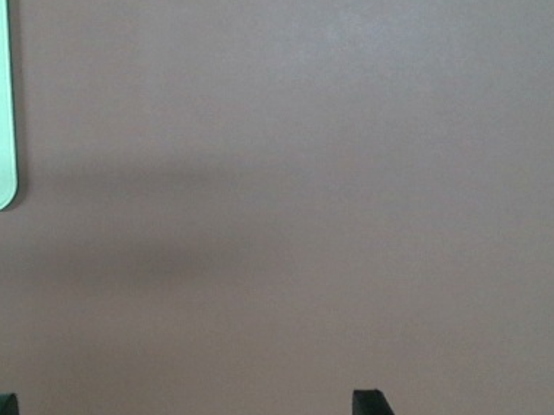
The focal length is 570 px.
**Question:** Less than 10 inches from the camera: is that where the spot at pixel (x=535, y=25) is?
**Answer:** no

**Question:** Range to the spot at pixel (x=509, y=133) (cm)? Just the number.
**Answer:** 61.3

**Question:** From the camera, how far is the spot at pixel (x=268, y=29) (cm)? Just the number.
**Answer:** 58.2

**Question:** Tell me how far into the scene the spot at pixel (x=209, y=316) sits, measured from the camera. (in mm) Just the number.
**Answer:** 647

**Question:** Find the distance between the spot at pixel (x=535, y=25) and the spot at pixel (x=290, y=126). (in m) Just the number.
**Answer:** 0.266

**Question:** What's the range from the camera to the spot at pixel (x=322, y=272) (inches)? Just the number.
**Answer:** 25.2

